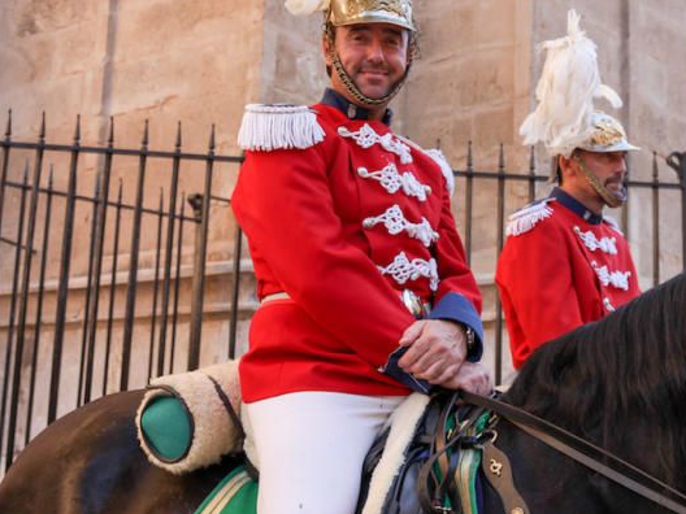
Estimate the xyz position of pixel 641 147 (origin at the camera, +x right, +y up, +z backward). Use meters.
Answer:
(2.10, 0.77, -7.72)

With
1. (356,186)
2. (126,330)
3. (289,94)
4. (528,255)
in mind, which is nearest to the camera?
(356,186)

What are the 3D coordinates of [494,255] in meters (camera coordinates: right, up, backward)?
(0.95, 0.01, -6.97)

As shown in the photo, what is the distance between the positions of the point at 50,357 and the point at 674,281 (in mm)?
5667

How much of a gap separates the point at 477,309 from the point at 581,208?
1.87m

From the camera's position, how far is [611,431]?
2.31 metres

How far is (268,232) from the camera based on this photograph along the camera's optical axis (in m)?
2.68

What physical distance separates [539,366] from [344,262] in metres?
0.51

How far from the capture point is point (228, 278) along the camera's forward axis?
6.43 meters

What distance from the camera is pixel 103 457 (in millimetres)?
3113

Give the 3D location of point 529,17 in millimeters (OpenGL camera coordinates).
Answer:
(1196, 1542, -7058)

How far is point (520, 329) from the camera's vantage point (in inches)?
172

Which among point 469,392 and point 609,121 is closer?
point 469,392

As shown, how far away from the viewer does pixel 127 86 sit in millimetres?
7718

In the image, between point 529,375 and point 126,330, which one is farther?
point 126,330

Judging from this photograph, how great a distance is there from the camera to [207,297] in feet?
21.6

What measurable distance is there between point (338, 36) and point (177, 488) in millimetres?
1226

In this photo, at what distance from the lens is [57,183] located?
26.4 ft

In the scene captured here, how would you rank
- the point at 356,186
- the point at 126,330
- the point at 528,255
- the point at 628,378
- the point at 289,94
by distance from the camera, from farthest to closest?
the point at 289,94 > the point at 126,330 > the point at 528,255 > the point at 356,186 > the point at 628,378

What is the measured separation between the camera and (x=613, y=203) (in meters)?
4.76

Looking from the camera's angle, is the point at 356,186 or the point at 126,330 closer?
the point at 356,186

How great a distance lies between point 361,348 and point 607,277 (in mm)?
2235

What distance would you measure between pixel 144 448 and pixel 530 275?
75.9 inches
